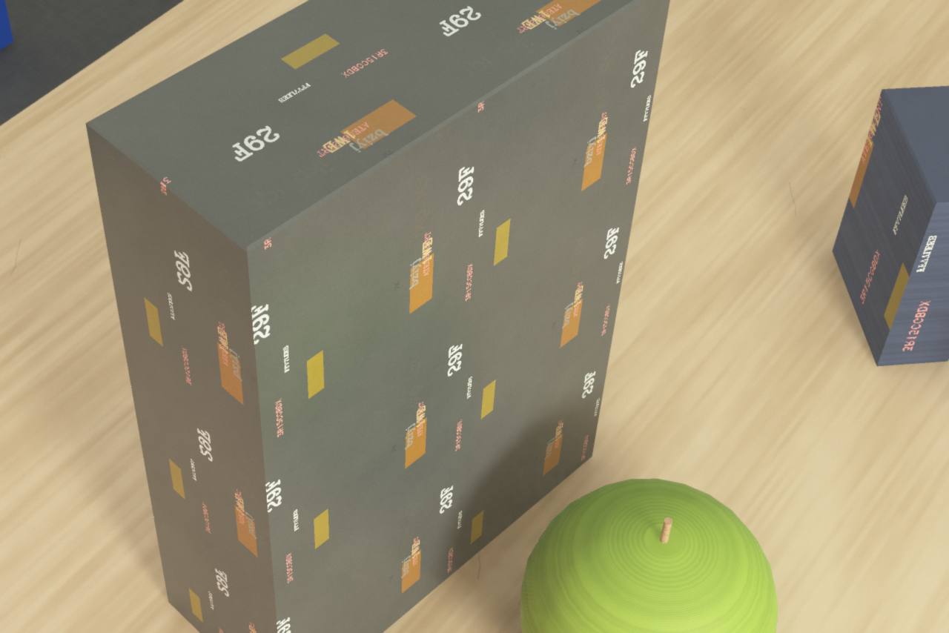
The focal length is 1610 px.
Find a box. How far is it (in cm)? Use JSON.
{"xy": [901, 229], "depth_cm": 60.9}
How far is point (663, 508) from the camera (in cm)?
50.1
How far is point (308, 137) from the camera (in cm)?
39.2
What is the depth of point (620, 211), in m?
0.503
